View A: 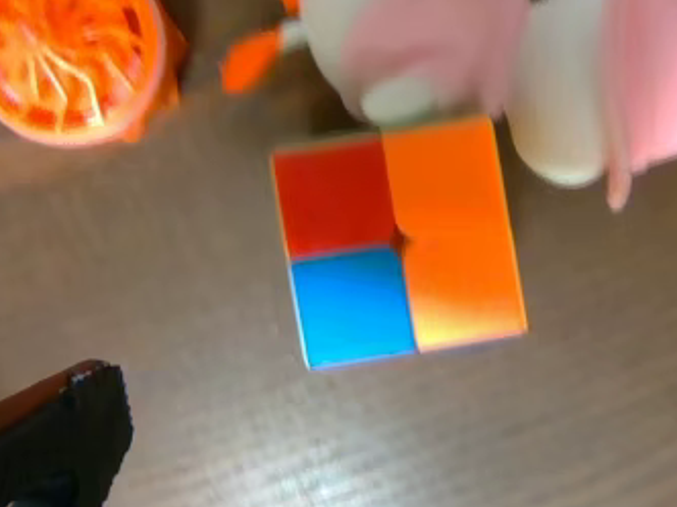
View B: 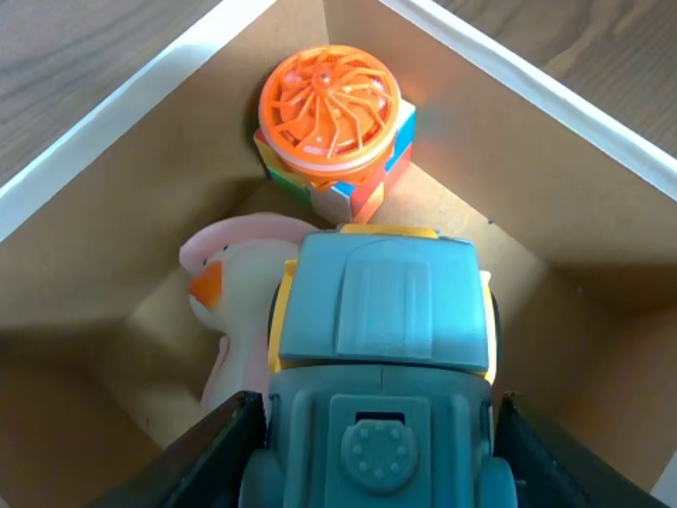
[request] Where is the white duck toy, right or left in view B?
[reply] left
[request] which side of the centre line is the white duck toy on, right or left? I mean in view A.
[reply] right
